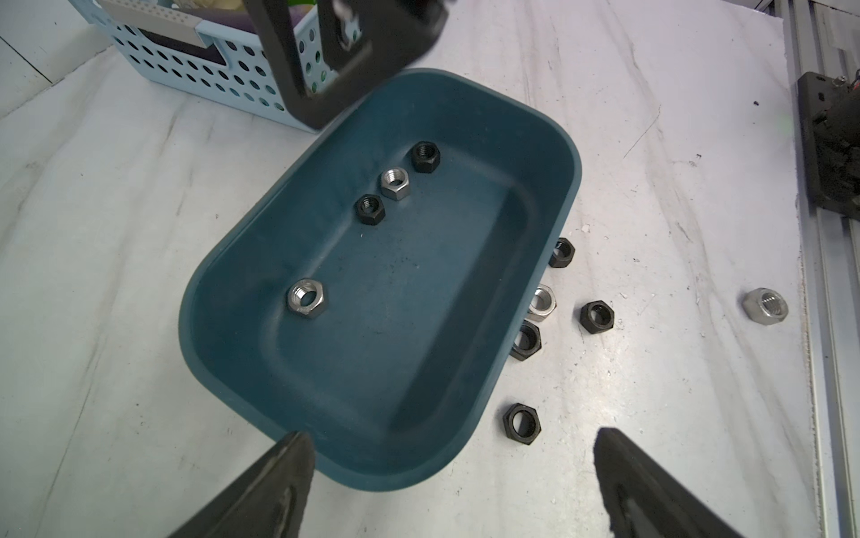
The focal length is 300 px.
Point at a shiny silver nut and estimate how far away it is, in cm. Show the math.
Location: (542, 305)
Opposite edges: (535, 321), (550, 288)
Apparent size = √((550 − 535)² + (321 − 288)²) = 36 px
Physical size ≈ 2.5 cm
Distance = focal length × physical size ÷ apparent size = 300 × 2.5 ÷ 36 = 20.8 cm
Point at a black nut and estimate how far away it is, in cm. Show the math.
Location: (595, 314)
Opposite edges: (579, 321), (613, 312)
Apparent size = √((613 − 579)² + (321 − 312)²) = 35 px
Physical size ≈ 2.6 cm
Distance = focal length × physical size ÷ apparent size = 300 × 2.6 ÷ 35 = 22.3 cm
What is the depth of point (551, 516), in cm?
18.0
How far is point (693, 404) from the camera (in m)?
0.211
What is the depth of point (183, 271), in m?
0.219
